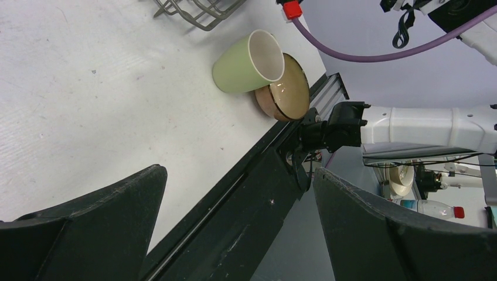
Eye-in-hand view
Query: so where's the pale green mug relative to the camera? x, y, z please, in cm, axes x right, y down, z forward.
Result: (0.3, -11.0, 36.3)
